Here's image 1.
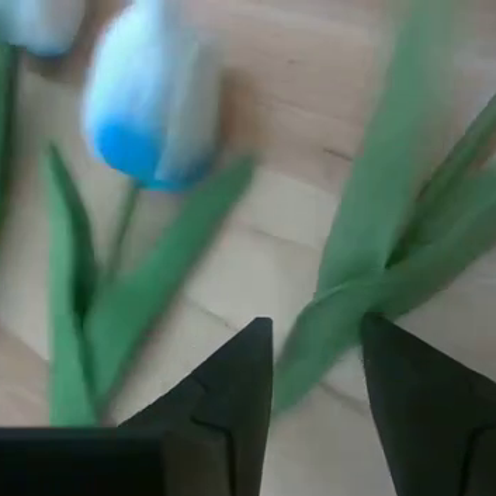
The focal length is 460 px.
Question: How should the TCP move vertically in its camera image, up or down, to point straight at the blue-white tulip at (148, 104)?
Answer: up

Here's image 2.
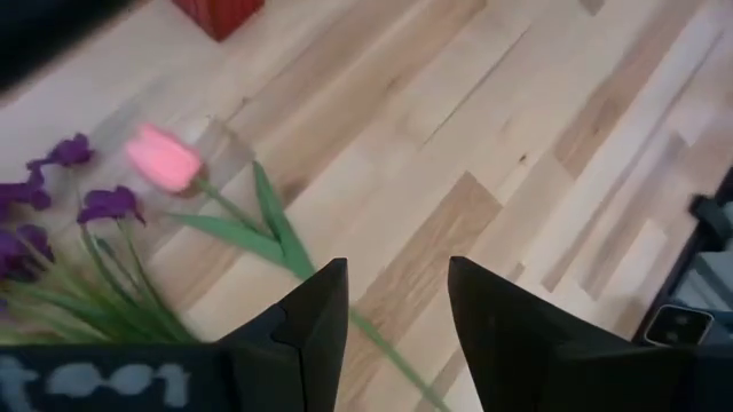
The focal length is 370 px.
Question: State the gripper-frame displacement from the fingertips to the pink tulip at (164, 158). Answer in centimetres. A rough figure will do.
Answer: left: 14, then up: 1, then forward: 14

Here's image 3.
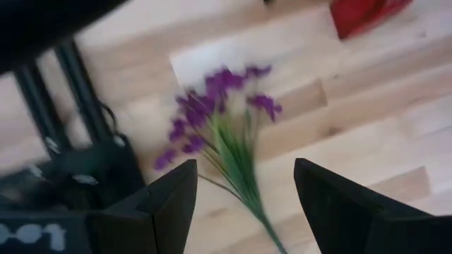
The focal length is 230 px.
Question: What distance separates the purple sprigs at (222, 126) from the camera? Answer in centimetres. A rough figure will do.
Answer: 31

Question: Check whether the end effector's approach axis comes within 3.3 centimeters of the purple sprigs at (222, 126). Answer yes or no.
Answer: no

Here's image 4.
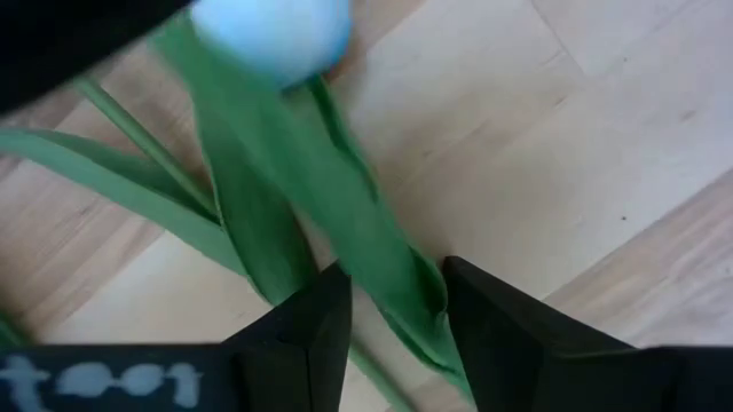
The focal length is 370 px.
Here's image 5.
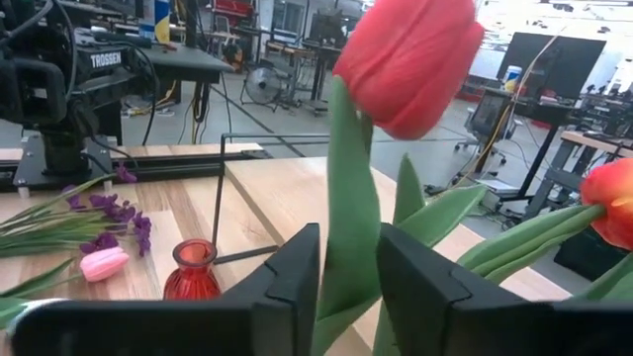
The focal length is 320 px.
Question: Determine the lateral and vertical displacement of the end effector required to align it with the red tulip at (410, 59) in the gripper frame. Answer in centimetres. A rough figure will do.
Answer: right: 1, then up: 6

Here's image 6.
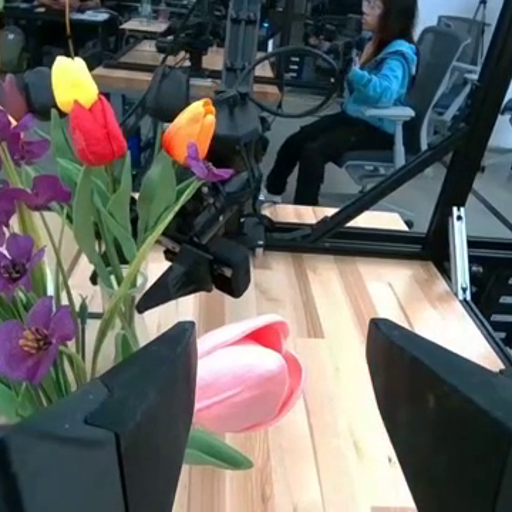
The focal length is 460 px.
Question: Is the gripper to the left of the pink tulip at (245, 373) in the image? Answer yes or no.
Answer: no

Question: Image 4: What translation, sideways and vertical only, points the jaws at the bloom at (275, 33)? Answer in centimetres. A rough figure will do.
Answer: left: 3, then up: 6

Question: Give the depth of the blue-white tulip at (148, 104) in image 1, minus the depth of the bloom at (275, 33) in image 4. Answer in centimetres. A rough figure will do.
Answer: 3

